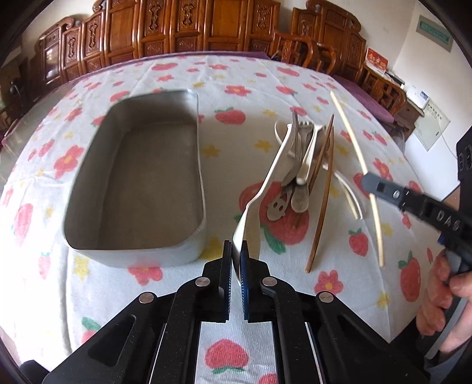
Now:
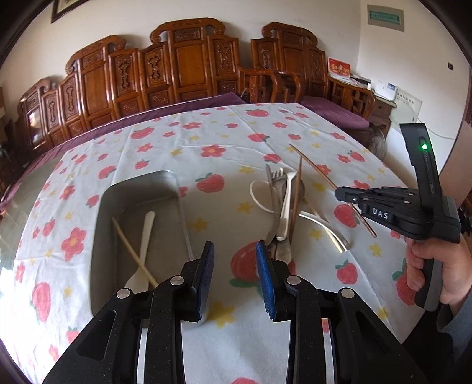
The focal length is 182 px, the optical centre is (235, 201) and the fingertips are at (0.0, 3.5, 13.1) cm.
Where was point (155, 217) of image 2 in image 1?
[163, 138]
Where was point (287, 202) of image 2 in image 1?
[311, 150]
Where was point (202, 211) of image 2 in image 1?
[216, 139]
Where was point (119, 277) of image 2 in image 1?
[109, 193]
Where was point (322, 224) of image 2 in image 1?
[344, 182]
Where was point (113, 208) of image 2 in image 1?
[118, 125]
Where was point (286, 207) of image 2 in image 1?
[309, 154]
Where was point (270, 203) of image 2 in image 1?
[293, 146]
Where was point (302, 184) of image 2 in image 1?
[328, 140]
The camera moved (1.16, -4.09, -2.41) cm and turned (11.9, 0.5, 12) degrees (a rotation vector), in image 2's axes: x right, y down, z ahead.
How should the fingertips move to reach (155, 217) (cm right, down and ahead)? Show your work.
Match in image 1: (163, 138)
Lens distortion: too large to triangulate
Depth ≈ 25.8 cm
Right of the camera ≈ -12.3 cm
Down from the camera ≈ 2.5 cm
From the fingertips = (right, down, depth) - fingertips = (-12.3, 2.5, 25.8) - (0.0, 3.5, 13.1) = (-12.3, -1.0, 12.7) cm
Is that point where the fingertips would close? no
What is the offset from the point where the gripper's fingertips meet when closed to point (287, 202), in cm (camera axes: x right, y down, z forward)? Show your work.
Match in image 1: (311, 150)
Lens distortion: too large to triangulate
Depth ≈ 24.6 cm
Right of the camera ≈ 7.3 cm
Down from the camera ≈ 0.2 cm
From the fingertips = (right, down, depth) - fingertips = (7.3, 0.2, 24.6) - (0.0, 3.5, 13.1) = (7.3, -3.3, 11.5) cm
Is that point where the fingertips would close? no
